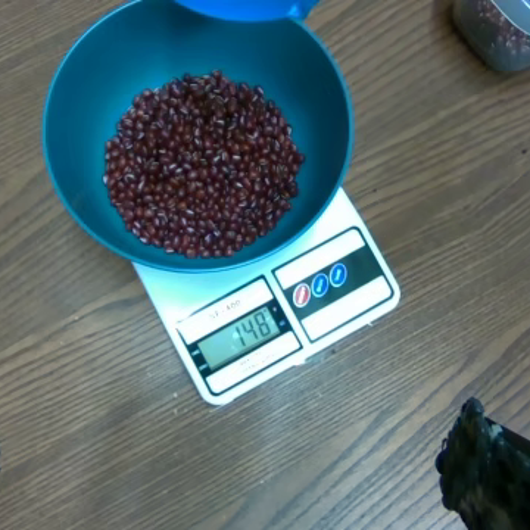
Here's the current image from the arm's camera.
If you compare the white scale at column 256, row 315 and the blue bowl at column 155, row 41, the one nearest the gripper jaws is the white scale.
